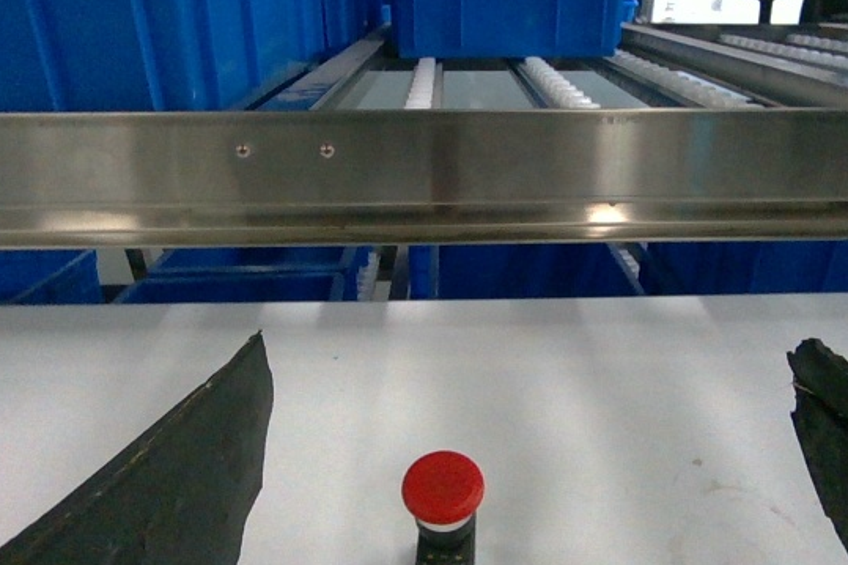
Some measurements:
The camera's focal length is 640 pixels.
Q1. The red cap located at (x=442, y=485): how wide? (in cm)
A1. 3.7

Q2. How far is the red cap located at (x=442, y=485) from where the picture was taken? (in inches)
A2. 11.5

